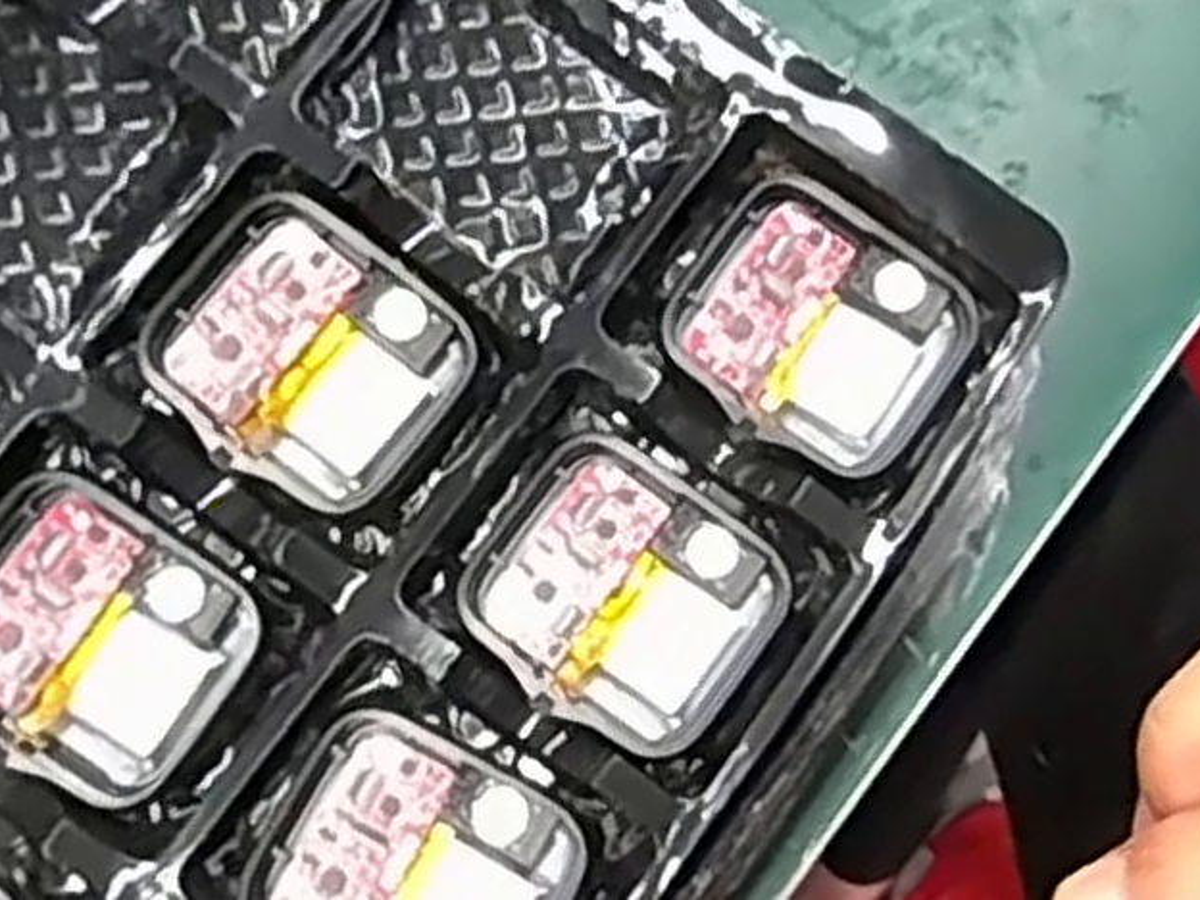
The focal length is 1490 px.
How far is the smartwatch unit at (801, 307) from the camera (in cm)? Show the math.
Endpoints: (706, 249), (933, 407)
Real size ~ 4.3 cm
Size in pixels = sqrt((933 - 706)**2 + (407 - 249)**2) = 277 px
Depth = focal length * real size / size in pixels = 1490 * 4.3 / 277 = 23.1 cm
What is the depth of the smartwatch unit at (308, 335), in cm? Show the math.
Endpoints: (194, 262), (415, 453)
Real size ~ 4.4 cm
Size in pixels = sqrt((415 - 194)**2 + (453 - 262)**2) = 292 px
Depth = focal length * real size / size in pixels = 1490 * 4.4 / 292 = 22.5 cm
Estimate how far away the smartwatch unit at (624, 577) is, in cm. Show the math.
Endpoints: (501, 513), (740, 683)
Real size ~ 4.4 cm
Size in pixels = sqrt((740 - 501)**2 + (683 - 513)**2) = 293 px
Depth = focal length * real size / size in pixels = 1490 * 4.4 / 293 = 22.4 cm
